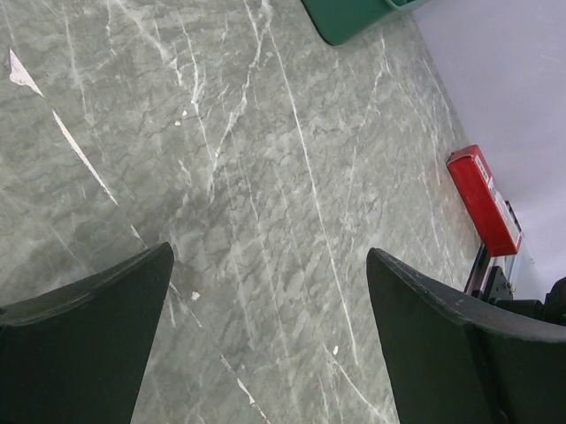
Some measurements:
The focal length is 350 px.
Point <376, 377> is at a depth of three hundred twenty-eight millimetres.
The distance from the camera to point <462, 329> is seventy-one millimetres.
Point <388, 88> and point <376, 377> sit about three hundred fifty-nine millimetres from each other.
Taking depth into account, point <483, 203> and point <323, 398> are four hundred seventeen millimetres apart.
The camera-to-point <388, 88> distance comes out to four hundred sixty-eight millimetres.
